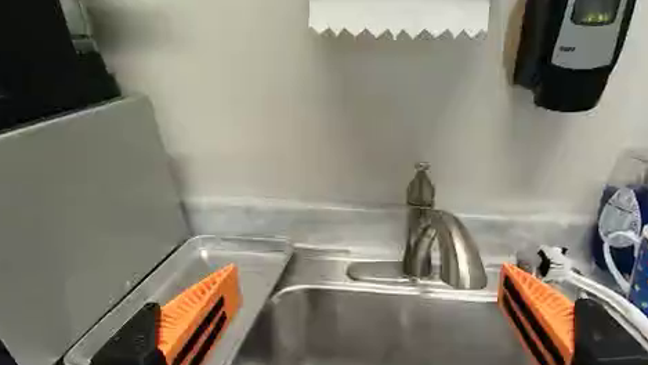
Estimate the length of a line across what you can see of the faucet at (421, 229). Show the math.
Actual span ≈ 21.9 cm
Opposite edges: (417, 278), (427, 163)
Span in pixels = √((427 − 417)² + (278 − 163)²) = 115 px
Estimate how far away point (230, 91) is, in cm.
61.4
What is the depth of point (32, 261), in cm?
38.8
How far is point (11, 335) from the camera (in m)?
0.366
